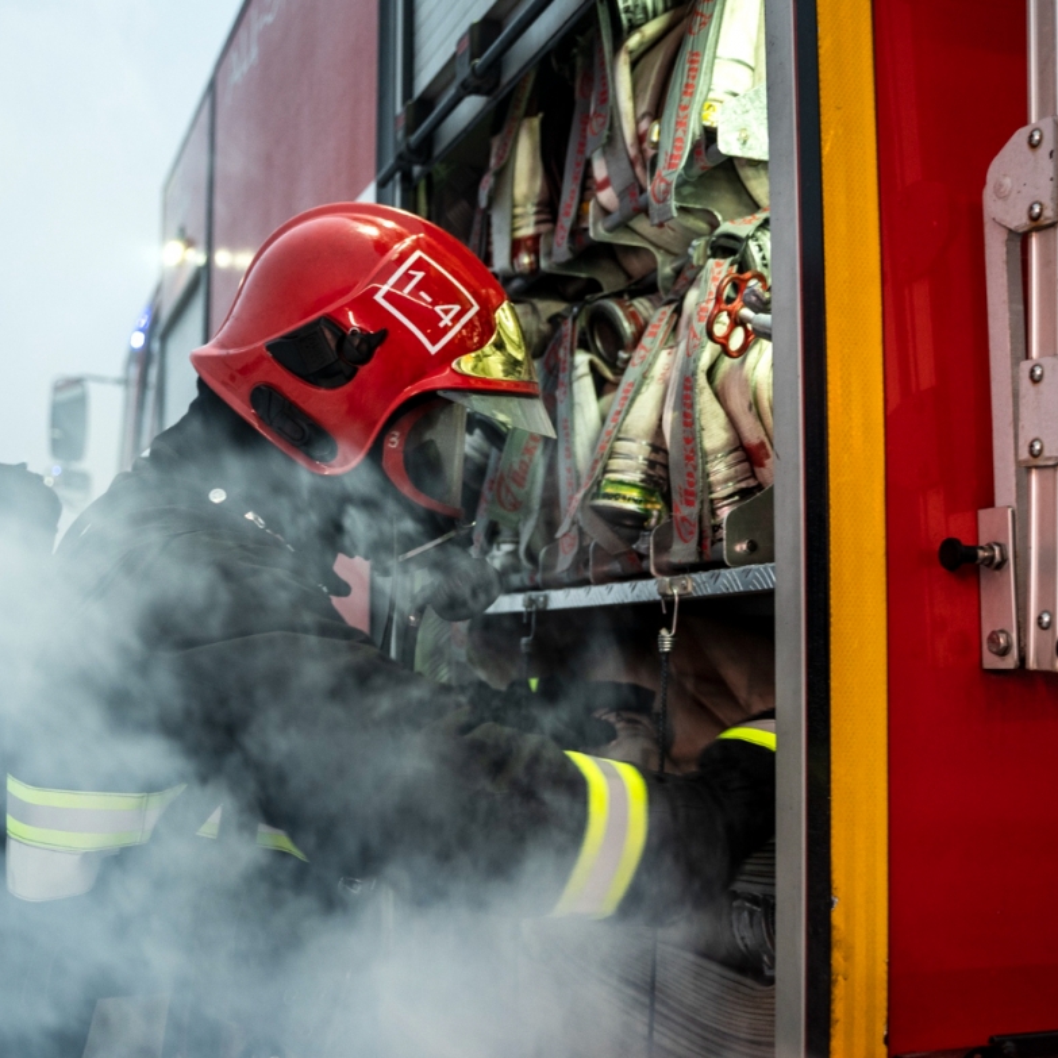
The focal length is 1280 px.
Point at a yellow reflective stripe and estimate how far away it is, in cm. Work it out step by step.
Position in the image: (83, 816)
Endpoints: (7, 815), (160, 815)
Size in pixels = 160 - 7 = 153 px
Real size ≈ 13.2 cm
Depth = focal length · real size / size in pixels = 1280 · 13.2 / 153 = 110.4 cm
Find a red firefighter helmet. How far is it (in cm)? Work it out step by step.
Position in the image: (370, 346)
Endpoints: (233, 306), (541, 403)
Size in pixels = √((541 - 233)² + (403 - 306)²) = 323 px
Real size ≈ 34.4 cm
Depth = focal length · real size / size in pixels = 1280 · 34.4 / 323 = 136.3 cm
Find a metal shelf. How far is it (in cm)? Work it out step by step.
Position in the image: (643, 591)
Endpoints: (488, 610), (774, 576)
Size in pixels = √((774 - 488)² + (610 - 576)²) = 288 px
Real size ≈ 29.5 cm
Depth = focal length · real size / size in pixels = 1280 · 29.5 / 288 = 131.1 cm
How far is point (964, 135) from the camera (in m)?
0.967
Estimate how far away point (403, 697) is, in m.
1.046
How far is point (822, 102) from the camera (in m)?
0.960
